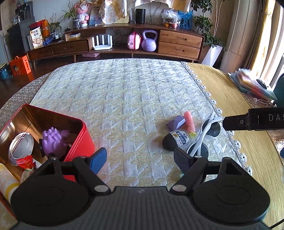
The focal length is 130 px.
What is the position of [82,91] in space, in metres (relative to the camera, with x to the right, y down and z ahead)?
(-0.157, -0.071, 0.328)

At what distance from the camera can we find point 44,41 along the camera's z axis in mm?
1362

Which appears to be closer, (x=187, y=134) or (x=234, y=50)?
(x=187, y=134)

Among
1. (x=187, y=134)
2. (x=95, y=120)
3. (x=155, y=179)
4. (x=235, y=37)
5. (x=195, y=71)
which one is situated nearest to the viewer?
(x=155, y=179)

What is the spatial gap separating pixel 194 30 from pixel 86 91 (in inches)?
67.70

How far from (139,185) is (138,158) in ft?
0.155

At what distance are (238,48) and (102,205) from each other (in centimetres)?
182.8

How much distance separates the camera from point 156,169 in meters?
0.200

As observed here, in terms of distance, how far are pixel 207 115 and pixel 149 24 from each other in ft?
5.097

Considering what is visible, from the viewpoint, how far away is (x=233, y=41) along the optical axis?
1.116m

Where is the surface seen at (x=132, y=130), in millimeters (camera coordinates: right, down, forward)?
(-15, 23, 251)

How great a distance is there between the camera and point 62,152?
17.5 cm

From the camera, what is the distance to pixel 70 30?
127.4 centimetres

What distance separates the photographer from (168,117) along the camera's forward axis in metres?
0.278

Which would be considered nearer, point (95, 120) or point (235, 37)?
point (95, 120)

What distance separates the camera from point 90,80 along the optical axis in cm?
36.6

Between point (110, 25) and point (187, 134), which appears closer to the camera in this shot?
point (187, 134)

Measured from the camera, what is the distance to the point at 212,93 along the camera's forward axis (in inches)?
13.98

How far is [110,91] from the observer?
0.331 meters

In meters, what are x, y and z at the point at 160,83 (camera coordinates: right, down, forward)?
(0.056, -0.100, 0.368)

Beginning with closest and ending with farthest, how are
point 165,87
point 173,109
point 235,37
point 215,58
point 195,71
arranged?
point 173,109 → point 165,87 → point 195,71 → point 235,37 → point 215,58

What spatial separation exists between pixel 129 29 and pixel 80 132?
1767mm

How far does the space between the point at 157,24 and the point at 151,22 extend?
0.128 meters
